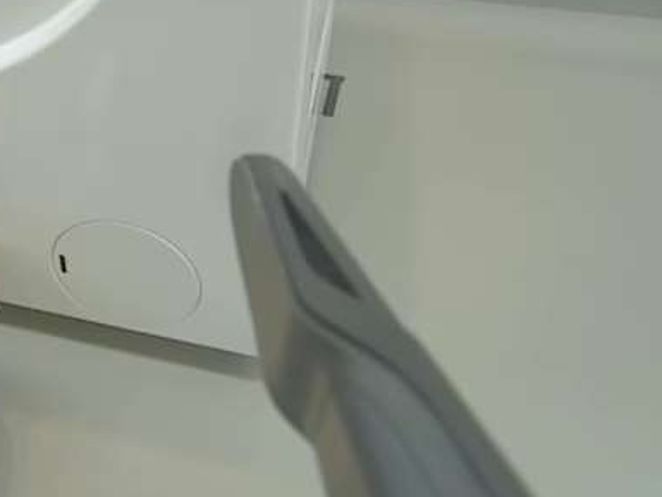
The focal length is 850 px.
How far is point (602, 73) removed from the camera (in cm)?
109.6

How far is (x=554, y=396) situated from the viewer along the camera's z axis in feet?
2.38

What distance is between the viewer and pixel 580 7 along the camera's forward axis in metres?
1.21

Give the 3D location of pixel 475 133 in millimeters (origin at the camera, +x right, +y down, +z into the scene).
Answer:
(141, -123, 976)

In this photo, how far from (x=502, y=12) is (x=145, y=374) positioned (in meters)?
0.75

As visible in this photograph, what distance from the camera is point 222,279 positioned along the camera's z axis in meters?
0.61

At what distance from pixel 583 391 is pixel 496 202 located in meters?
0.22

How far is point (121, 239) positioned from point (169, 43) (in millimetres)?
163

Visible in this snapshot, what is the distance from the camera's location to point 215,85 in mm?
499

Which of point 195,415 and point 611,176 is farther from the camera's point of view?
point 611,176

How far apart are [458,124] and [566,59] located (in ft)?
0.67

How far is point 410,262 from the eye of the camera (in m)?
0.81

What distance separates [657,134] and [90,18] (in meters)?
0.70

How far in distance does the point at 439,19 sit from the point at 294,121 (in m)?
0.70

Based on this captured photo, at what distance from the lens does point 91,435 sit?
61.8 centimetres

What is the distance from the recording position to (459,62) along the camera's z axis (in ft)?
3.56

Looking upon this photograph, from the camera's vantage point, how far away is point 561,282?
2.691 ft

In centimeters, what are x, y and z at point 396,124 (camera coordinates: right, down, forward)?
(6.5, -13.4, 97.6)

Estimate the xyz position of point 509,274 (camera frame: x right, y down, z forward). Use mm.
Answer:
(142, 19, 821)
